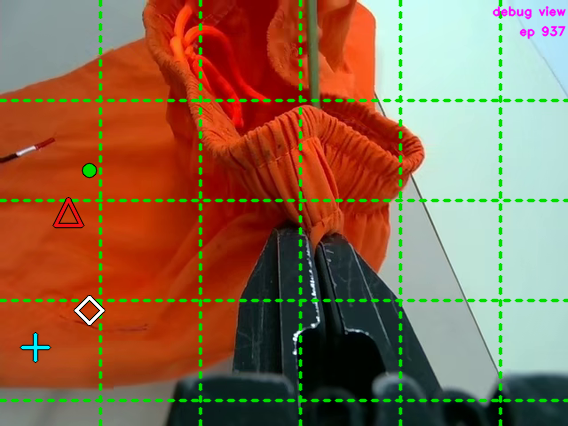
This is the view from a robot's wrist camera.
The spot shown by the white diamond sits 19.1 centimeters from the camera.
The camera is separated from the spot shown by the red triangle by 21.1 centimeters.
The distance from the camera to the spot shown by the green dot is 22.5 centimeters.
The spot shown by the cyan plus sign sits 17.9 centimeters from the camera.
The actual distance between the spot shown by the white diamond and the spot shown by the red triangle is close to 6.2 centimeters.
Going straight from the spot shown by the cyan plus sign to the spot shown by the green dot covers 10.7 centimeters.
